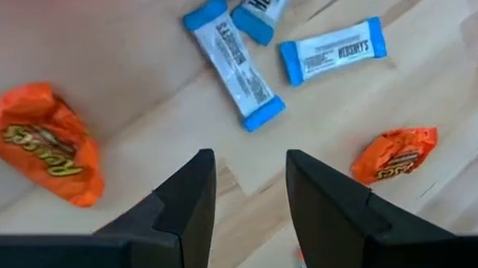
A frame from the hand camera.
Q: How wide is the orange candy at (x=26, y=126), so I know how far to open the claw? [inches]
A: Somewhere near 1.7 inches.
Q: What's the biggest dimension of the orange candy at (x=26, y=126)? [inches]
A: It comes to about 3.1 inches.
